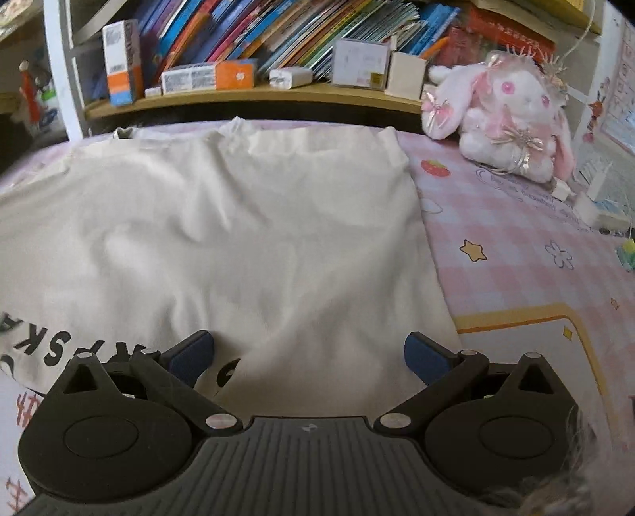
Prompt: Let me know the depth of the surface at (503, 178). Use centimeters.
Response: 32.0 cm

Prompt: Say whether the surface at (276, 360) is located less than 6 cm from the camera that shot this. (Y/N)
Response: N

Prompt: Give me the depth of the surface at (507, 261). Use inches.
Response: 8.4 in

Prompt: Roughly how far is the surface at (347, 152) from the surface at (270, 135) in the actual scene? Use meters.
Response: 0.091 m

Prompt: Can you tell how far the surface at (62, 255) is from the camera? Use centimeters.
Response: 19.0 cm

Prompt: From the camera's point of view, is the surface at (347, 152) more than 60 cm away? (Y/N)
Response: N

